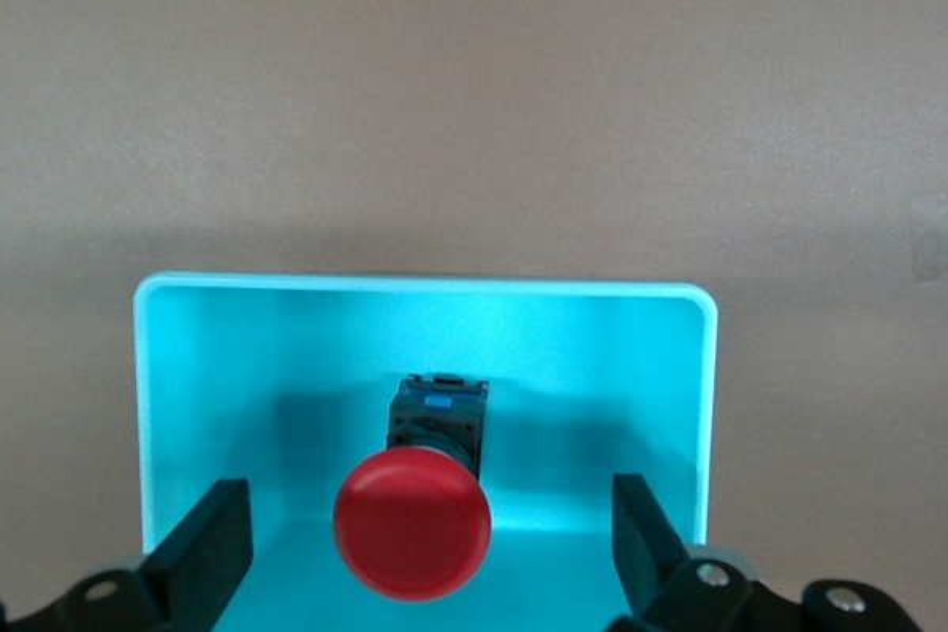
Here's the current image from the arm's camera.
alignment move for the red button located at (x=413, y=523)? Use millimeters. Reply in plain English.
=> Slide 4 mm to the left and 0 mm down.
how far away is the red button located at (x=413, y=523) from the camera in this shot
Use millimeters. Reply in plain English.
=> About 147 mm.
